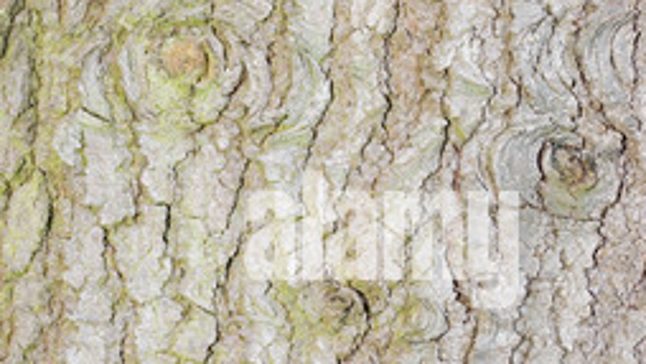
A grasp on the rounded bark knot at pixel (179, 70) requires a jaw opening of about 0.078 m.
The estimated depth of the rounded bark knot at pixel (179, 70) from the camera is 1.015 m.
